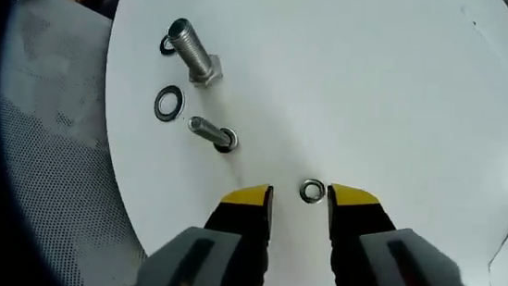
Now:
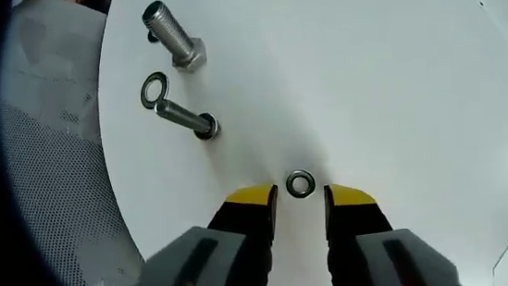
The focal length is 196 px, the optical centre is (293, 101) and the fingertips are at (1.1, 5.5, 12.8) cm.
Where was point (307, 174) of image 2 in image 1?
[318, 182]
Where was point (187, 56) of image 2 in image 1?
[205, 73]
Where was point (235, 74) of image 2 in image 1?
[251, 92]
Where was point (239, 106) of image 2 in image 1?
[256, 122]
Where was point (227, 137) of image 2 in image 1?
[244, 150]
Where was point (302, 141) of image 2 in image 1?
[312, 152]
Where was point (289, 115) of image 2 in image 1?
[300, 130]
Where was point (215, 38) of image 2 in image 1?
[228, 52]
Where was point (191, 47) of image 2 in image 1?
[209, 64]
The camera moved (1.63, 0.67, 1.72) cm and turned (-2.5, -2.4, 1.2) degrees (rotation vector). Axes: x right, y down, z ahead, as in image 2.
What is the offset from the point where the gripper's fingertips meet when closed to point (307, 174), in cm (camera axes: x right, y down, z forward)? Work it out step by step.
Match in image 1: (318, 182)
Lens distortion: too large to triangulate
Estimated depth: about 12.6 cm
Right of the camera: about 1.0 cm
Down from the camera: about 5.0 cm
From the fingertips = (right, down, depth) - fingertips = (1.0, 5.0, 12.6) - (1.1, 5.5, 12.8) = (-0.1, -0.5, -0.2) cm
Between the fingers? yes
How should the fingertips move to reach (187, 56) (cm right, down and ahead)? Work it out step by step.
Match in image 1: (205, 73)
Lens distortion: too large to triangulate
Estimated depth: about 13.8 cm
Right of the camera: about -8.5 cm
Down from the camera: about -3.5 cm
From the fingertips = (right, down, depth) - fingertips = (-8.5, -3.5, 13.8) - (1.1, 5.5, 12.8) = (-9.6, -9.0, 1.0) cm
Between the fingers? no
